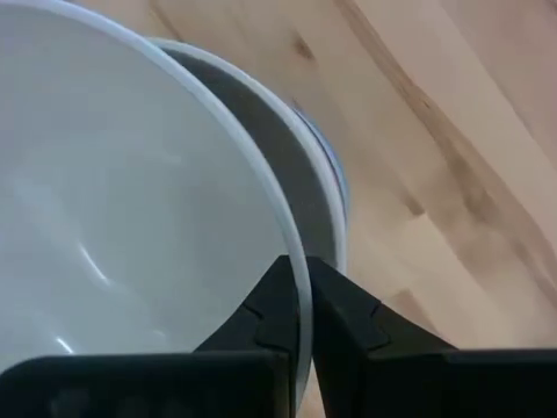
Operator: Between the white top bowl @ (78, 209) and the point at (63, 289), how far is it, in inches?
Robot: 1.3 inches
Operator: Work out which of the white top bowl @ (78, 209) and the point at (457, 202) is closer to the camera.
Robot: The white top bowl @ (78, 209)
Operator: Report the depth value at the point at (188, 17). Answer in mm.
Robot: 292 millimeters
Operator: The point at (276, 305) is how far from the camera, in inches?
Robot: 2.9 inches
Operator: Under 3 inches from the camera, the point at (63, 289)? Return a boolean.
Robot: False
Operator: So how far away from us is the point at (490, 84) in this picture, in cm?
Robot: 26.4 centimeters
